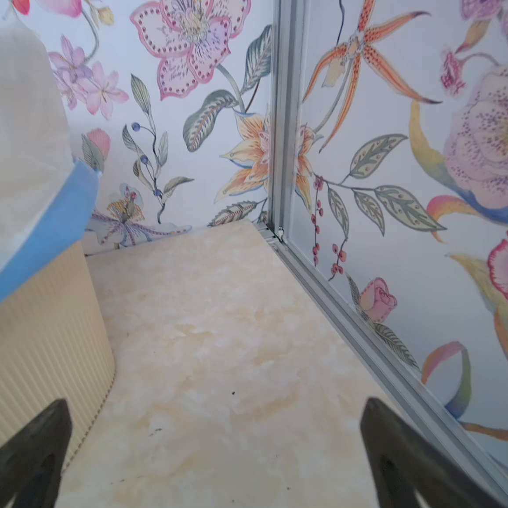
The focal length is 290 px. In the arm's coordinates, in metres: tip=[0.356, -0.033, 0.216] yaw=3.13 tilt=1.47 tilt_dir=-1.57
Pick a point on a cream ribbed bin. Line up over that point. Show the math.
Cream ribbed bin: at (33, 356)
Going straight down, the gripper lands: below the picture
Offset right in the picture ≈ -0.145 m
Offset up in the picture ≈ 0.093 m
Picture right, in the arm's axes = (cos(yaw), sin(yaw)) = (cos(3.13), sin(3.13)) = (-1.000, 0.012)
Picture up, in the arm's axes = (-sin(yaw), cos(yaw)) = (-0.012, -1.000)
Move = offset right × picture right + offset up × picture up = -0.145 × (-1.000, 0.012) + 0.093 × (-0.012, -1.000) = (0.144, -0.095) m
Goal = tip + move = (0.356, -0.033) + (0.144, -0.095) = (0.500, -0.128) m
Distance to move = √(0.144² + (-0.095)²) = 0.173 m
Already lined up (within 0.02 m)? 0.173 ≥ 0.02, so no
